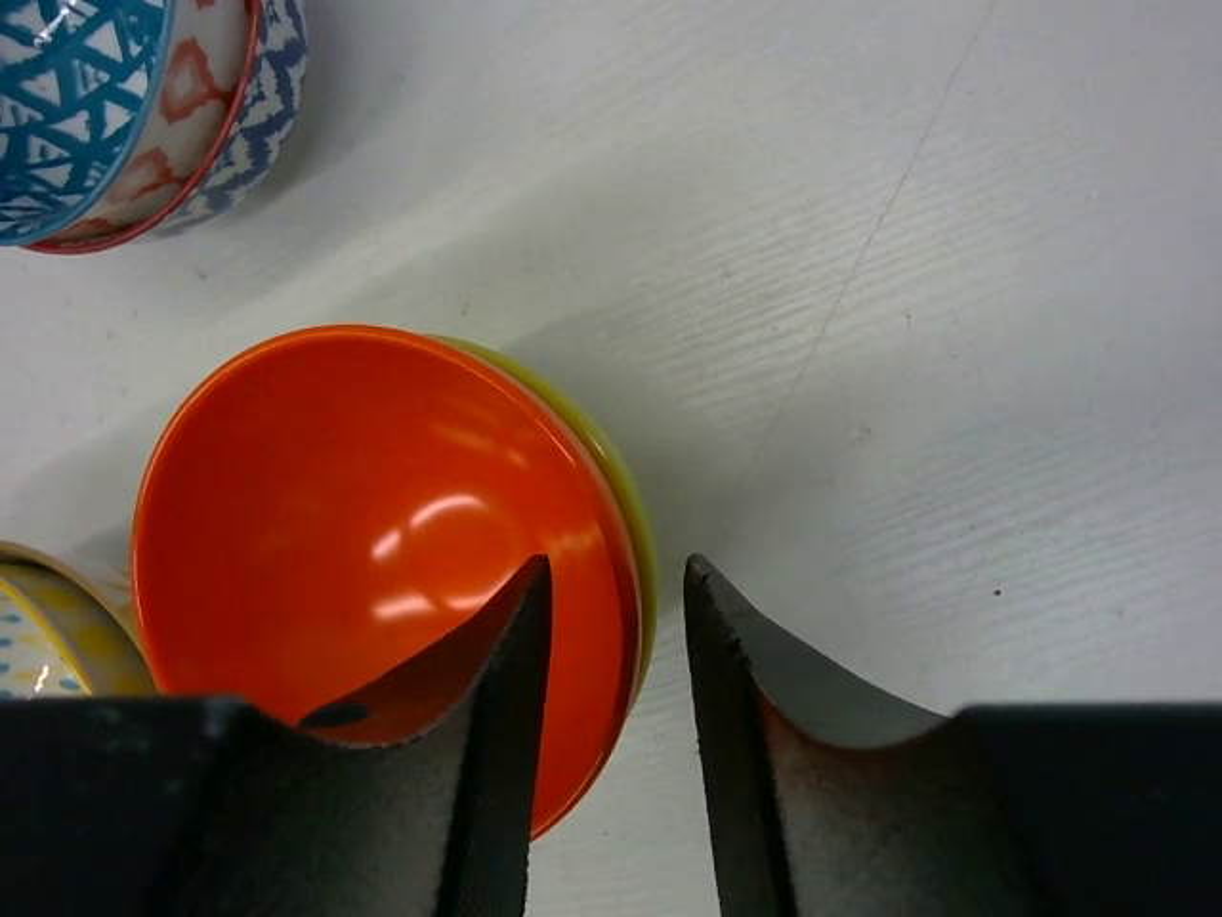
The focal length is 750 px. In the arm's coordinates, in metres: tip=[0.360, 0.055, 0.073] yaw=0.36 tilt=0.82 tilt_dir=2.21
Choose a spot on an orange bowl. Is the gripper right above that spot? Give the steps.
Orange bowl: pixel (363, 514)
Going straight down, the gripper lands at: (684, 514)
Offset right in the image ≈ -0.074 m
Offset up in the image ≈ 0.002 m
Image right, in the arm's axes = (cos(yaw), sin(yaw)) = (cos(0.36), sin(0.36)) = (0.936, 0.352)
Image up, in the arm's axes = (-sin(yaw), cos(yaw)) = (-0.352, 0.936)
Move = offset right · image right + offset up · image up = -0.074 · (0.936, 0.352) + 0.002 · (-0.352, 0.936) = (-0.070, -0.024) m
New position = tip + move = (0.360, 0.055) + (-0.070, -0.024) = (0.290, 0.031) m
Length of the move = √((-0.070)² + (-0.024)²) = 0.074 m
Lined up (within 0.02 m)? 0.074 ≥ 0.02, so no
